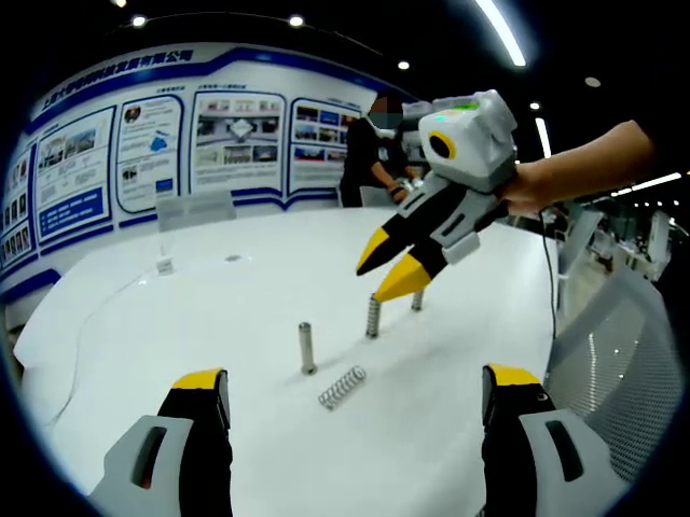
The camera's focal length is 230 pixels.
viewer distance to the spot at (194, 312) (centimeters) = 27.9
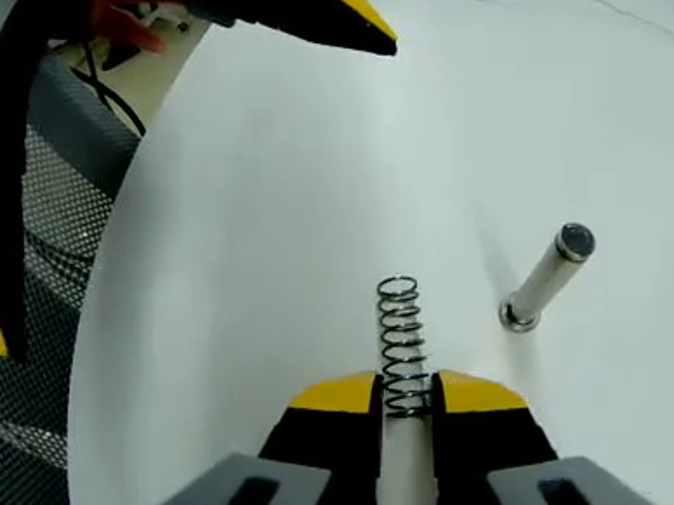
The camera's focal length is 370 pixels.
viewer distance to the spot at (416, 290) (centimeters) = 14.3
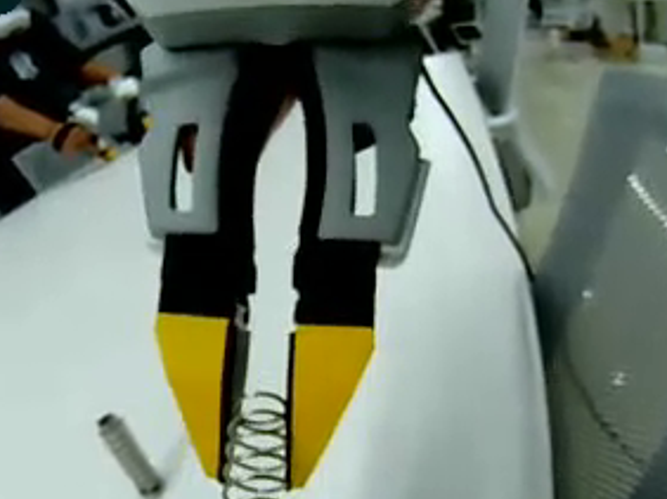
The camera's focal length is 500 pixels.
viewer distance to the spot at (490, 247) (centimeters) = 40.7
